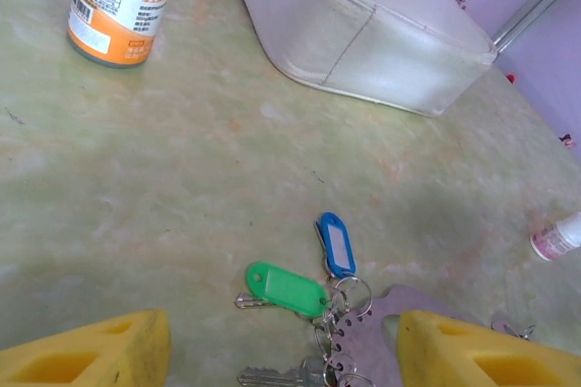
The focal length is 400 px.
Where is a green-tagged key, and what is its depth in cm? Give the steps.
Location: (281, 286)
Opposite edges: (280, 305), (292, 273)
Span in pixels = √((292 - 280)² + (305 - 273)²) = 34 px
Actual span ≈ 1.9 cm
Distance = focal length × actual span / span in pixels = 400 × 1.9 / 34 = 22.4 cm
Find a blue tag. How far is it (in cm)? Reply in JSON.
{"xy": [340, 261], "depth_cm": 24.6}
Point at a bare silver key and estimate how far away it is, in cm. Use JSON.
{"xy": [304, 380], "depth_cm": 19.3}
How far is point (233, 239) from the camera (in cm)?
22.5
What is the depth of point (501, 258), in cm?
35.4
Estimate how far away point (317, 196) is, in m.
0.283
